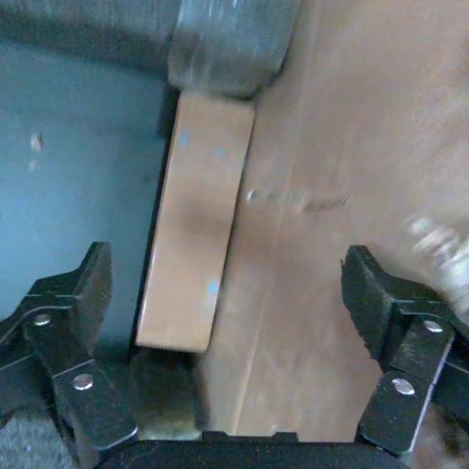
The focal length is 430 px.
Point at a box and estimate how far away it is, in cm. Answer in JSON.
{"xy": [193, 234], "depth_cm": 29.2}
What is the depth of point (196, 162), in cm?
28.6
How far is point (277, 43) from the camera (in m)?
0.234
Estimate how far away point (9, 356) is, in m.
0.099
